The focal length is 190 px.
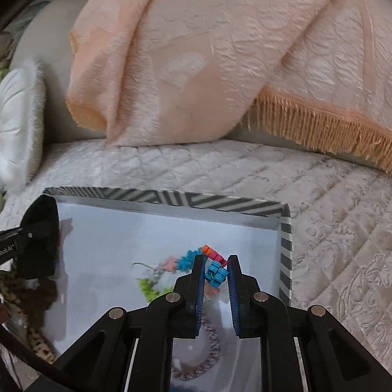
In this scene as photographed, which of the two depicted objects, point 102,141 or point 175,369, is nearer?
point 175,369

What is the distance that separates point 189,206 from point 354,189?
18.8 centimetres

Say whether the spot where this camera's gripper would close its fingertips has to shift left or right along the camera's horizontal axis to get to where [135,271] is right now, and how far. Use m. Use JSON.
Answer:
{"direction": "left", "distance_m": 0.069}

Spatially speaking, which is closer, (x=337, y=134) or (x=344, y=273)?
(x=344, y=273)

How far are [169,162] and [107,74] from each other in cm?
16.4

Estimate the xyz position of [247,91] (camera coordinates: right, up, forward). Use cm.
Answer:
(4.7, 10.3, 15.7)

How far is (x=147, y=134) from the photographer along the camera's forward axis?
258 millimetres

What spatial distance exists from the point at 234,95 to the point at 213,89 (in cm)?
2.4

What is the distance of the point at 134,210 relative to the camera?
19.3 cm

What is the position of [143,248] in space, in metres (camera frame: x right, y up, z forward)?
(-0.050, -0.049, 0.167)

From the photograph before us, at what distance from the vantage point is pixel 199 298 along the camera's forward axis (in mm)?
76

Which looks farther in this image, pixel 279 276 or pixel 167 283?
pixel 167 283

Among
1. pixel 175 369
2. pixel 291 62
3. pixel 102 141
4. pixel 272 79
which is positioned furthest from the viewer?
pixel 102 141

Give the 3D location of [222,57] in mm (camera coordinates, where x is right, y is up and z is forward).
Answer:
(21, 136, 143)

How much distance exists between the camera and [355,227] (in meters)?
0.132

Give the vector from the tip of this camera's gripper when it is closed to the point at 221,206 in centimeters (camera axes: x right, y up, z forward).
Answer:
(0.9, 4.0, 2.6)

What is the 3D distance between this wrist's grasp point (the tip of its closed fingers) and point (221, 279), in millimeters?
13

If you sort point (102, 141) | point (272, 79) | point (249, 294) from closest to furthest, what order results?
point (249, 294)
point (272, 79)
point (102, 141)

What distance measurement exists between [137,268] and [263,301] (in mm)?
125

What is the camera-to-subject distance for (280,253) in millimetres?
123

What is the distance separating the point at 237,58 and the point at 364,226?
207 millimetres

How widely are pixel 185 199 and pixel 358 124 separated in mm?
198

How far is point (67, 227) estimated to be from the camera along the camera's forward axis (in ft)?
0.679

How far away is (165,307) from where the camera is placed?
64mm

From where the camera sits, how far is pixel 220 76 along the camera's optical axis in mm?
158

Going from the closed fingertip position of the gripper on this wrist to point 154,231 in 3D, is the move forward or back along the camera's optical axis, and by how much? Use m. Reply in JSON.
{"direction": "forward", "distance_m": 0.051}

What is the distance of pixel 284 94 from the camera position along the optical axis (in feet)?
0.487
